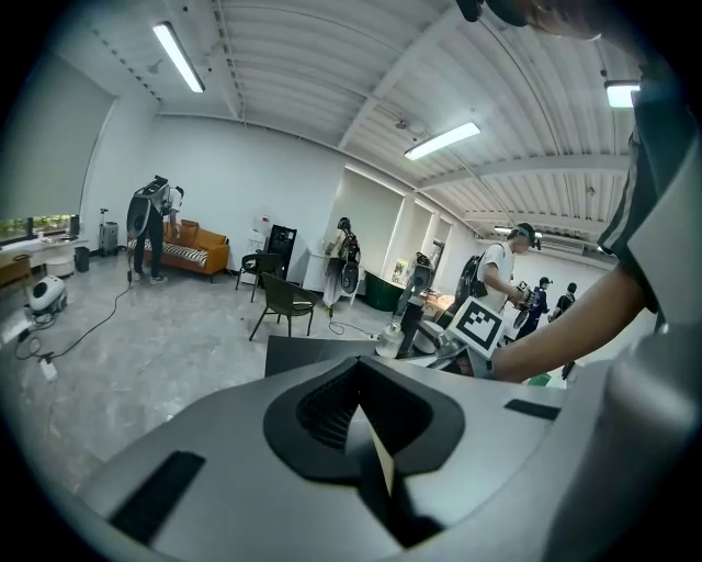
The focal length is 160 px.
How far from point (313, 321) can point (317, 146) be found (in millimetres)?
3040

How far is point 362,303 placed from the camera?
332.0cm

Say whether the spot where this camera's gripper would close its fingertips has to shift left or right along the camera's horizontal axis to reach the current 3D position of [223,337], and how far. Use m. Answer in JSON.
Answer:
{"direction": "left", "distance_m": 1.172}

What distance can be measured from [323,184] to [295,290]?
7.930 ft

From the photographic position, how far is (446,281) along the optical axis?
4.555 m

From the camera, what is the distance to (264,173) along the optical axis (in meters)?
2.372

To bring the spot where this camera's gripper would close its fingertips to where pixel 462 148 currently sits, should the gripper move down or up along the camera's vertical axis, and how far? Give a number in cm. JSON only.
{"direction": "up", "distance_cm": 193.0}

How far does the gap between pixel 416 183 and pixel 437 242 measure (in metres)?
1.777

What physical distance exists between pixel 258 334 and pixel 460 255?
529.1 cm

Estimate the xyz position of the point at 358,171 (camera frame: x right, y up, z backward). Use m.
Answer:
(0.097, 2.156, -3.018)

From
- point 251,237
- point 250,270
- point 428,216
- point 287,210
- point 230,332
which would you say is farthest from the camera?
point 428,216

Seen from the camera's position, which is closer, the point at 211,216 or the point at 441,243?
the point at 211,216

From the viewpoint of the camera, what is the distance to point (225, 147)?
195.6 cm

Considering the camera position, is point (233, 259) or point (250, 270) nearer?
point (250, 270)

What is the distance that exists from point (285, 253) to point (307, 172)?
60.10 inches

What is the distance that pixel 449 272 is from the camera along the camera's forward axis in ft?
14.782

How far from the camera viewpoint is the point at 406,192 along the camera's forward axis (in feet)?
11.403

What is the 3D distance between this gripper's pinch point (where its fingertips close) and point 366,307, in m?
3.067

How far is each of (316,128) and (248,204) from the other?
5.803 feet

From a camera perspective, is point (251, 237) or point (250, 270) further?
point (251, 237)

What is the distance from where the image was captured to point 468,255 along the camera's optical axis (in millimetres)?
4580

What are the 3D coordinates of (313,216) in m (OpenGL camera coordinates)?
(-0.742, 1.134, -2.910)

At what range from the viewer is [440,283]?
14.743 ft

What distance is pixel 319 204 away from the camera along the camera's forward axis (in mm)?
2895

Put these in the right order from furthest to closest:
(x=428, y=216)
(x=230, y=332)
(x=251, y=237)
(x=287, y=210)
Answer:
(x=428, y=216) → (x=287, y=210) → (x=251, y=237) → (x=230, y=332)

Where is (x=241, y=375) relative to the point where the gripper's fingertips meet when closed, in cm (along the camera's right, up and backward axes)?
(-80.6, -65.0, -84.1)

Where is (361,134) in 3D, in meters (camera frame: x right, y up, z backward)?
(0.133, 2.371, -2.224)
